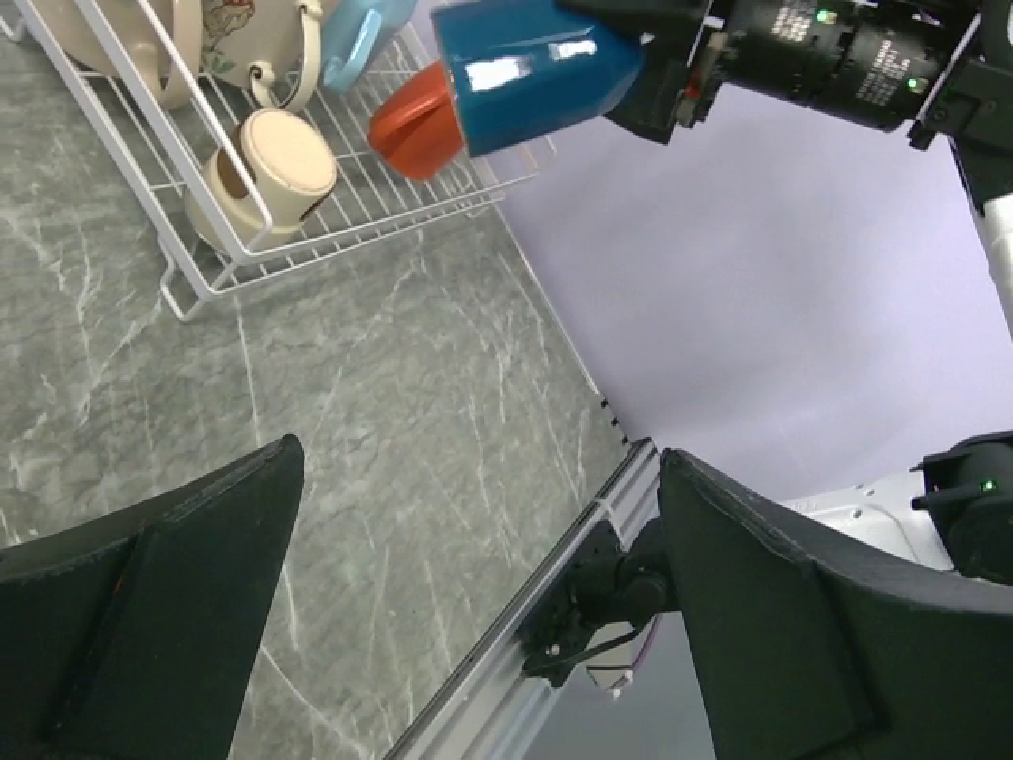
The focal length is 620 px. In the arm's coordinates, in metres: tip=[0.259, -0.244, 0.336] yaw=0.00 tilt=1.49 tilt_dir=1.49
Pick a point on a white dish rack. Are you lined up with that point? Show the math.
White dish rack: pixel (166, 141)
Going straight down, the gripper lands at: (90, 636)
Error right in the picture ≈ -0.076 m (measured in the arm's xy plane; from this camera angle, the point appears right of the landing spot)
Error up in the picture ≈ 0.261 m
Picture right, in the arm's axes = (cos(yaw), sin(yaw)) = (cos(0.00), sin(0.00)) = (1.000, 0.000)
Picture up, in the arm's axes = (-sin(yaw), cos(yaw)) = (0.000, 1.000)
Move = error right × picture right + error up × picture up = -0.076 × (1.000, 0.000) + 0.261 × (0.000, 1.000) = (-0.076, 0.261) m
New position = tip + move = (0.259, -0.244) + (-0.076, 0.261) = (0.183, 0.017) m
Length of the move = √((-0.076)² + 0.261²) = 0.272 m
Lined up (within 0.02 m)? 0.272 ≥ 0.02, so no
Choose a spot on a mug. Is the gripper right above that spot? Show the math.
Mug: pixel (535, 67)
Going straight down, the gripper lands at: (90, 636)
Error right in the picture ≈ 0.046 m
Error up in the picture ≈ 0.251 m
Picture right, in the arm's axes = (cos(yaw), sin(yaw)) = (cos(0.00), sin(0.00)) = (1.000, 0.000)
Picture up, in the arm's axes = (-sin(yaw), cos(yaw)) = (0.000, 1.000)
Move = error right × picture right + error up × picture up = 0.046 × (1.000, 0.000) + 0.251 × (0.000, 1.000) = (0.046, 0.251) m
New position = tip + move = (0.259, -0.244) + (0.046, 0.251) = (0.305, 0.007) m
Length of the move = √(0.046² + 0.251²) = 0.255 m
Lined up (within 0.02 m)? 0.255 ≥ 0.02, so no
